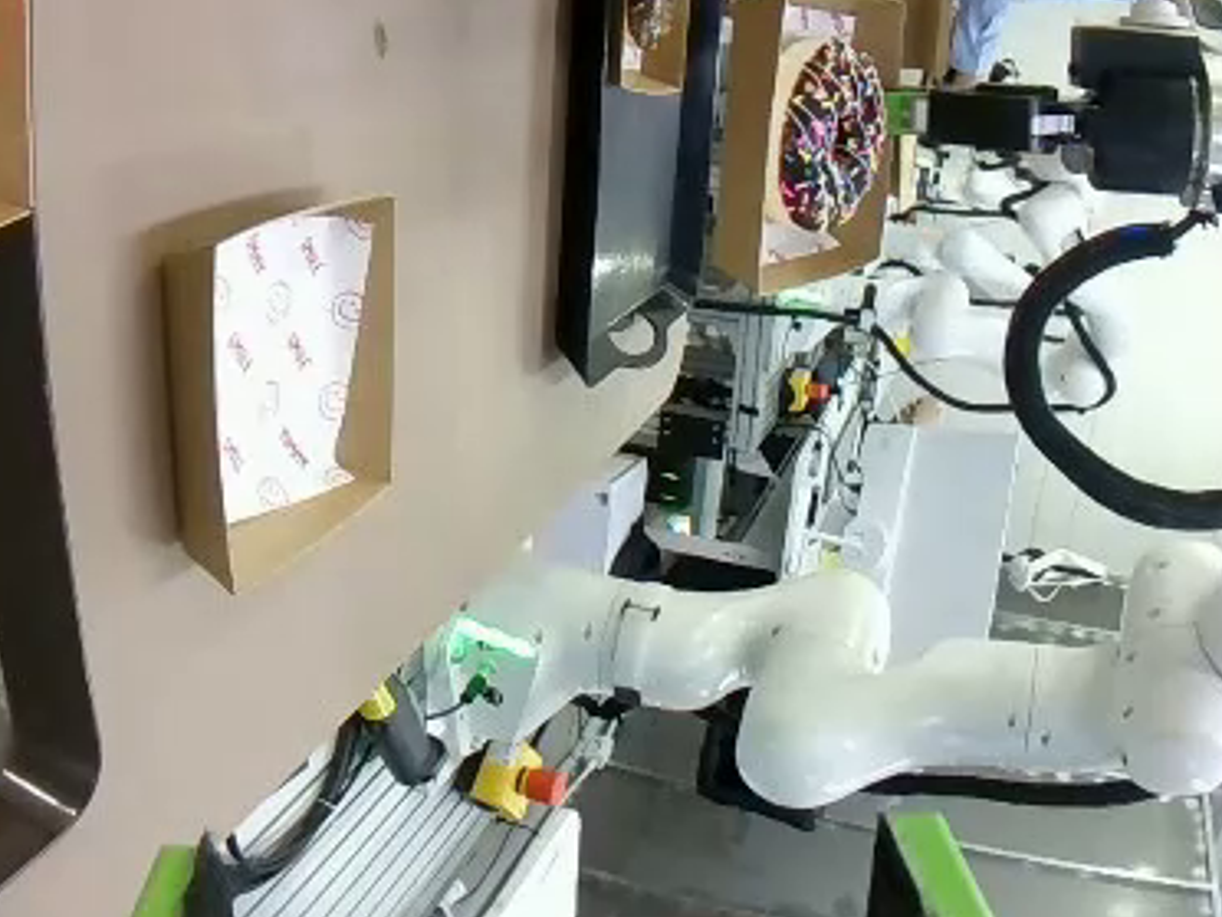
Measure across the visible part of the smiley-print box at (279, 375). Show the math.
Real size ≈ 15.8 cm
Edges: (279, 208), (279, 570)
Apparent size = 570 - 208 = 362 px
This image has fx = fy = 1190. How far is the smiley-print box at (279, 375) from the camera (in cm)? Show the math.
Distance from the camera = focal length × real size / apparent size = 1190 × 15.8 / 362 = 51.9 cm
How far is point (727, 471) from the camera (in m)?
2.73
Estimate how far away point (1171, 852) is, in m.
4.12
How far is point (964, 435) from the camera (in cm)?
272.1
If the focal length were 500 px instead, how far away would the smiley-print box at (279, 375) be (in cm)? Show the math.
Distance from the camera = focal length × real size / apparent size = 500 × 15.8 / 362 = 21.8 cm
